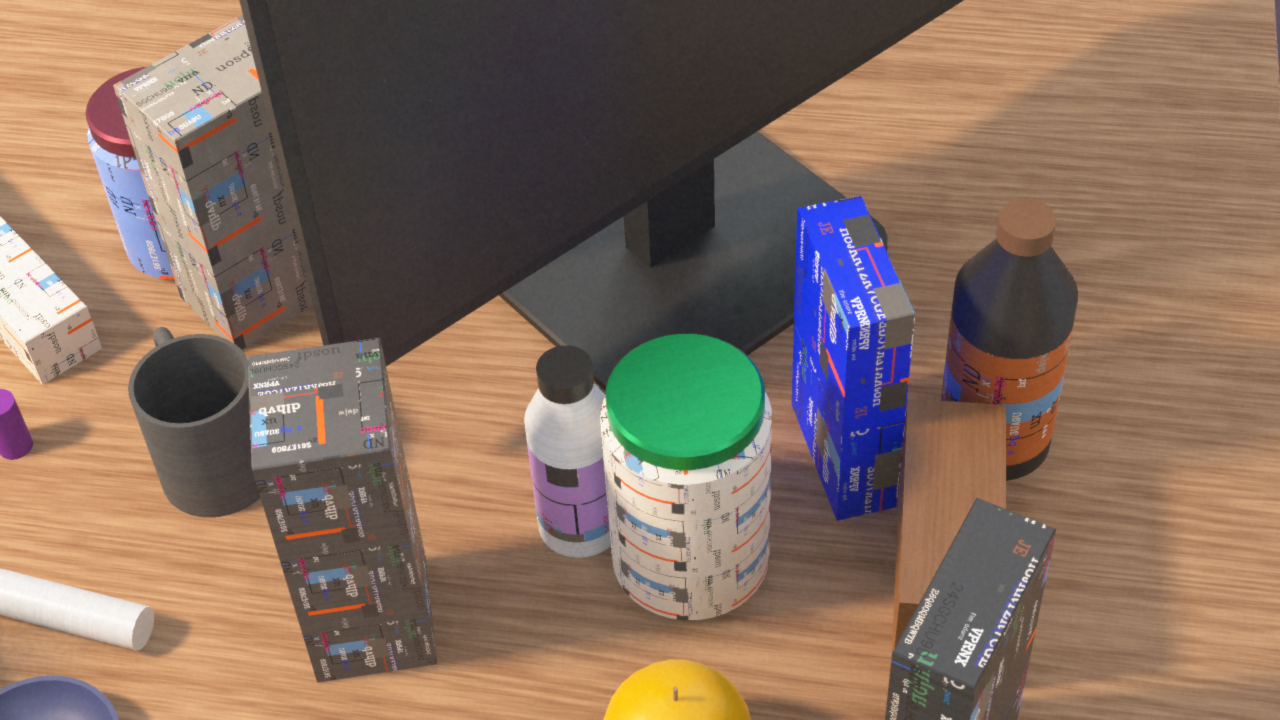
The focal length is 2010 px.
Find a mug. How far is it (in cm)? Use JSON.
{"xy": [205, 448], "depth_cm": 113.1}
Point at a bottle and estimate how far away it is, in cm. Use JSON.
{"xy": [568, 454], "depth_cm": 107.7}
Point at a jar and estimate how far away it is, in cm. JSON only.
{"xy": [688, 475], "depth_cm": 101.7}
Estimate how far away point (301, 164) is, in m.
0.998
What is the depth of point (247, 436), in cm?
114.7
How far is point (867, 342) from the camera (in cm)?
104.3
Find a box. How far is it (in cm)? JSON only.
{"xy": [341, 507], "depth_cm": 98.8}
